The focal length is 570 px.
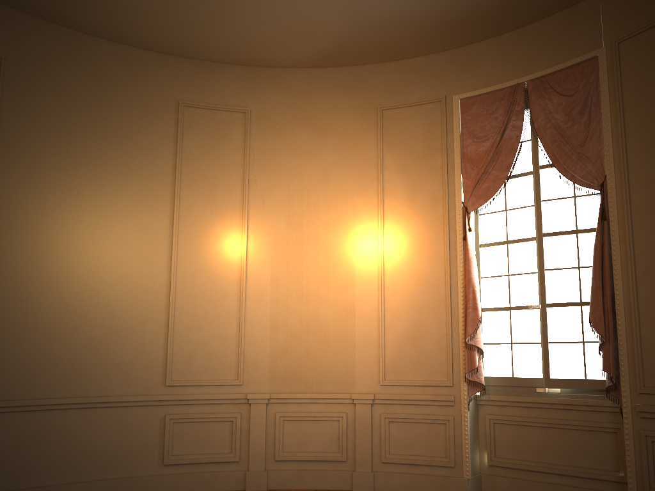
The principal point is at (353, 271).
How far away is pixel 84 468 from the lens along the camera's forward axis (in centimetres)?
491

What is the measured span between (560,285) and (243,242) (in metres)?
3.01

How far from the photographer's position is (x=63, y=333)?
16.2 ft

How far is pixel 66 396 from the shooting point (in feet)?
16.1

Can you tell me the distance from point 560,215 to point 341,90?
8.48 ft

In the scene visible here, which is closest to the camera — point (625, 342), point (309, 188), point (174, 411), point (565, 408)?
point (625, 342)

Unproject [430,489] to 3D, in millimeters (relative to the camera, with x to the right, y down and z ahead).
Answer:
(689, 1963, 5113)

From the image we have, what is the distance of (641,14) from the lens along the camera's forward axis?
4.44 meters

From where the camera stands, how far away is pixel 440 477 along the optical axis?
509 centimetres

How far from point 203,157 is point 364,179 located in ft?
5.38

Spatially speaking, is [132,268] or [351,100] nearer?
[132,268]

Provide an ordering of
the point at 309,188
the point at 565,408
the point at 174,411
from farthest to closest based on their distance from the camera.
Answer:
1. the point at 309,188
2. the point at 174,411
3. the point at 565,408

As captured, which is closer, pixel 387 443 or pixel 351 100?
pixel 387 443

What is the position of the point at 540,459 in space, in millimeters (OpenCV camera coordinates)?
(1617, 1622, 4901)

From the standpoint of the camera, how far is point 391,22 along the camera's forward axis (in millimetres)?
5194

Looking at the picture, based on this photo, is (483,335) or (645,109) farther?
(483,335)

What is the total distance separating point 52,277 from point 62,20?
2341mm

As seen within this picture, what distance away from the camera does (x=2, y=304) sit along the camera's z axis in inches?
184

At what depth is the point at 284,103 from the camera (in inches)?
234

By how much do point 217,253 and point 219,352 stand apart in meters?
0.97

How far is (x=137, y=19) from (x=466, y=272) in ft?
12.3

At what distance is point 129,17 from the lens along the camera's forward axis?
5114mm

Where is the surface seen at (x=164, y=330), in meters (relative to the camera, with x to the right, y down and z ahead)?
(-1.79, 0.55, 5.36)
